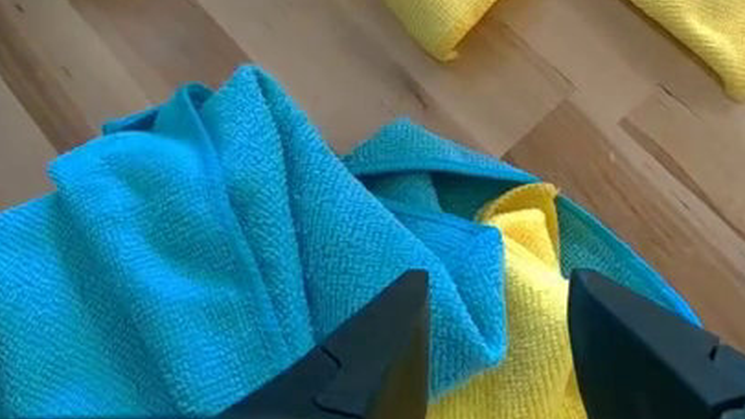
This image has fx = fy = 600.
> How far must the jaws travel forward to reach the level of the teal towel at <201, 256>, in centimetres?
approx. 5.3 centimetres
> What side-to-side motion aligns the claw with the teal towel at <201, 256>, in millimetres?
81 millimetres to the left
